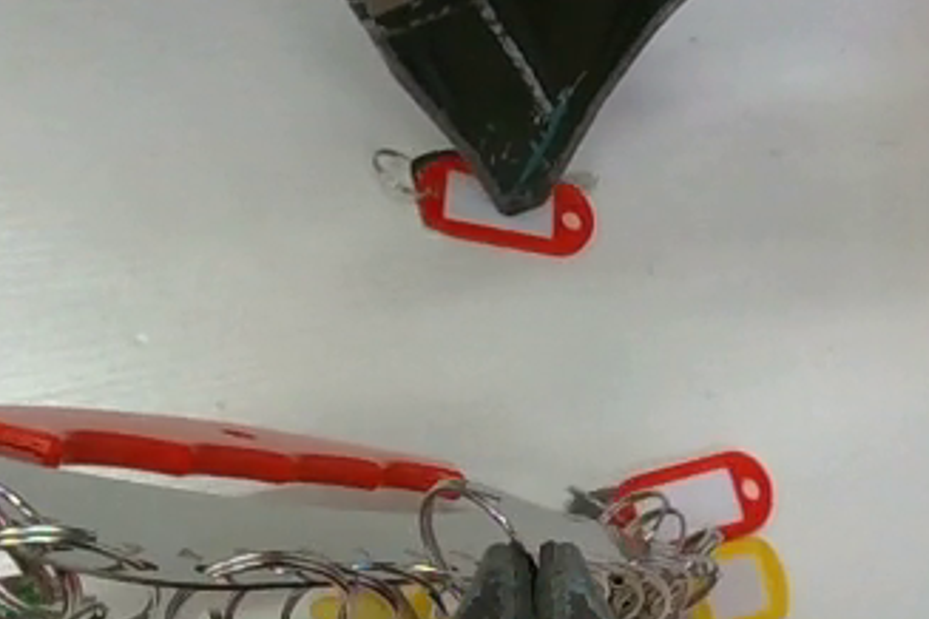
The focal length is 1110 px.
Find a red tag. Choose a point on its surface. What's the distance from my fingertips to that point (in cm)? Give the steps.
Where the fingertips would meet: pixel (537, 564), depth ≈ 14.9 cm
Red tag: pixel (453, 205), depth ≈ 28.8 cm
Ahead = object depth − fingertip depth = 28.8 − 14.9 = 13.9 cm
Right of the fingertips ≈ -2.3 cm
Down from the fingertips ≈ -7.7 cm
Total distance = √(ahead² + right² + down²) = √(13.9² + (-2.3)² + (-7.7)²) = 16.1 cm
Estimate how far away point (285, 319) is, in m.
0.27
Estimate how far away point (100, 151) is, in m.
0.26
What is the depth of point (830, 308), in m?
0.32
